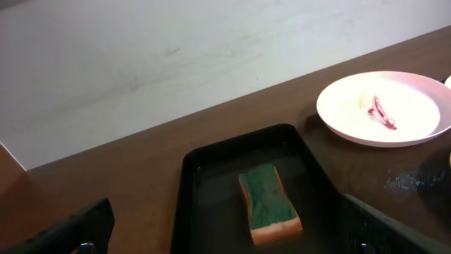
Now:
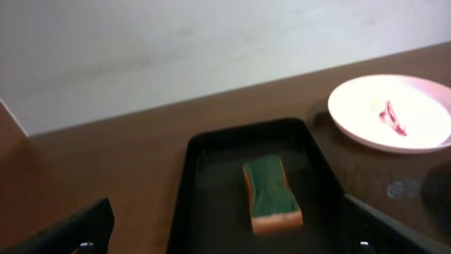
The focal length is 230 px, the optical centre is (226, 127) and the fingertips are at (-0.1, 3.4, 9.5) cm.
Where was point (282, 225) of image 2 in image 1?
[281, 234]
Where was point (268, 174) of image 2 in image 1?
[263, 183]
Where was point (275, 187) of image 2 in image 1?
[271, 195]
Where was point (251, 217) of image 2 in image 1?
[250, 229]
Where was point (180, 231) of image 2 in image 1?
[180, 252]
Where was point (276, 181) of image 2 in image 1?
[272, 189]
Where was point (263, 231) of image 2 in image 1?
[263, 242]
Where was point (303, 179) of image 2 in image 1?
[300, 183]
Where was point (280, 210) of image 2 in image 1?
[277, 219]
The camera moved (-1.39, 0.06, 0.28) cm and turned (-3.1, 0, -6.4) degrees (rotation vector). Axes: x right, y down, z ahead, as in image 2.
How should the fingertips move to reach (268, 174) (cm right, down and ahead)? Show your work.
Same point in image 1: (263, 183)
Lens distortion: small
Corrected for the turn = (263, 183) rotated by (3.1, 0, 6.4) degrees = (257, 174)
Disparity in x = 257 - 268 = -11 px
Pixels from centre = 257 - 226 = 31 px
Depth = (focal length × move right - pixels from centre × move ahead) / disparity = (230 × (-1.39) - 31 × 0.28) / (-11) = (-319.7 - 8.68) / (-11) = -328.38 / (-11) = 29.9 cm
Right of the camera = (x - centre x) × depth / focal length = (268 - 226) × 29.9 / 230 = 5.5 cm
Down from the camera = (y - centre y) × depth / focal length = (174 - 127) × 29.9 / 230 = 6.1 cm
From the fingertips = (right, down, depth) - fingertips = (5.5, 6.1, 29.9) - (-0.1, 3.4, 9.5) = (5.6, 2.7, 20.4) cm
Would closing now pinch that exact spot? no
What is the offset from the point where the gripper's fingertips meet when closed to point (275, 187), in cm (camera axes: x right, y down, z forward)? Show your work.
Same point in image 1: (271, 195)
Lens distortion: small
Corrected for the turn = (271, 195) rotated by (3.1, 0, 6.4) degrees = (263, 186)
Disparity in x = 263 - 275 = -12 px
Pixels from centre = 263 - 226 = 37 px
Depth = (focal length × move right - pixels from centre × move ahead) / disparity = (230 × (-1.39) - 37 × 0.28) / (-12) = (-319.7 - 10.36) / (-12) = -330.06 / (-12) = 27.5 cm
Right of the camera = (x - centre x) × depth / focal length = (275 - 226) × 27.5 / 230 = 5.9 cm
Down from the camera = (y - centre y) × depth / focal length = (187 - 127) × 27.5 / 230 = 7.2 cm
From the fingertips = (right, down, depth) - fingertips = (5.9, 7.2, 27.5) - (-0.1, 3.4, 9.5) = (6.0, 3.8, 18.0) cm
Would closing now pinch that exact spot? no
